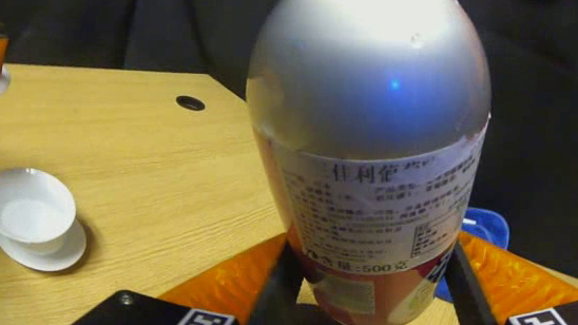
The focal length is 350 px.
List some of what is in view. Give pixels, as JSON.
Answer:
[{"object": "silver water bottle", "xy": [368, 61]}, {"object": "white teacup", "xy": [29, 211]}]

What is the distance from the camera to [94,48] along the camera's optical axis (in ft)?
2.056

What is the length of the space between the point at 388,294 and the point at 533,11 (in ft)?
1.293

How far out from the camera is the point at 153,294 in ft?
0.749

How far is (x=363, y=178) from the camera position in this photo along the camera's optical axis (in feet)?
0.245

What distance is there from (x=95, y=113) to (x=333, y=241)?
42.4 cm

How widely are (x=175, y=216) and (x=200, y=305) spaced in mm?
225

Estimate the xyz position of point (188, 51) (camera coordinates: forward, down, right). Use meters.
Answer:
(0.663, -0.249, -0.222)

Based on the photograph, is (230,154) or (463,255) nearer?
(463,255)

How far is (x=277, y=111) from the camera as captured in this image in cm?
7.6

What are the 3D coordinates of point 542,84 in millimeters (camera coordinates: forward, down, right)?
(314, -93, 299)

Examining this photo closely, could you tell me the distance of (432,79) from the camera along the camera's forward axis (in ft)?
0.205

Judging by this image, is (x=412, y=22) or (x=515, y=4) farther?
(x=515, y=4)

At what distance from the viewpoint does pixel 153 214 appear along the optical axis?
0.304 metres

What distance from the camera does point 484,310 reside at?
0.276 feet

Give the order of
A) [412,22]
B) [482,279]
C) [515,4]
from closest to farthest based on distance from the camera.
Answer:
[412,22] < [482,279] < [515,4]

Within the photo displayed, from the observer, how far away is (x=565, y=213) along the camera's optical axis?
0.346 m

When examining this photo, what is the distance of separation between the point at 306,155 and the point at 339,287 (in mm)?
69
